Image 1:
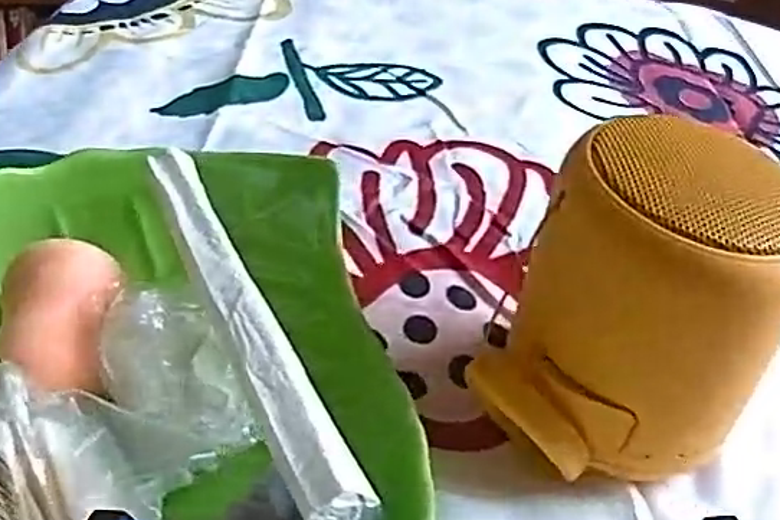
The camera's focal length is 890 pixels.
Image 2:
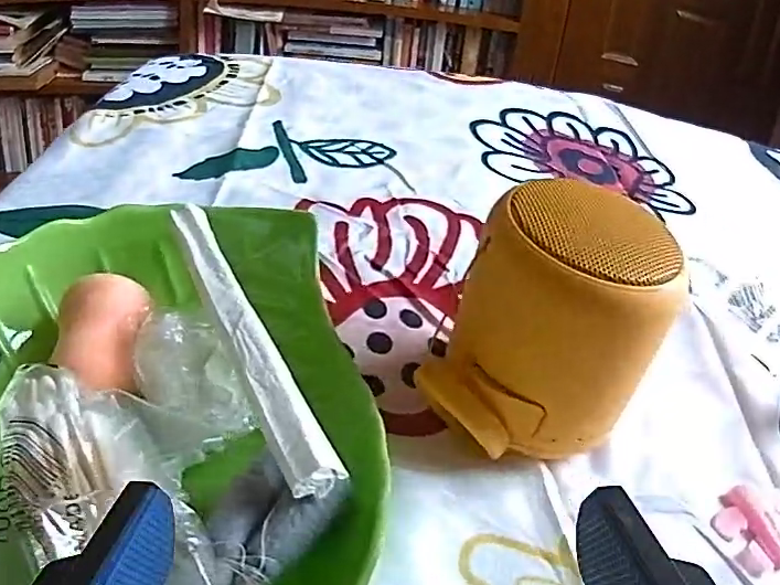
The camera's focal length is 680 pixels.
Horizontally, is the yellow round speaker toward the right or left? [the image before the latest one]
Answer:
Right
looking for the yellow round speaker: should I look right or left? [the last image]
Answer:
Right
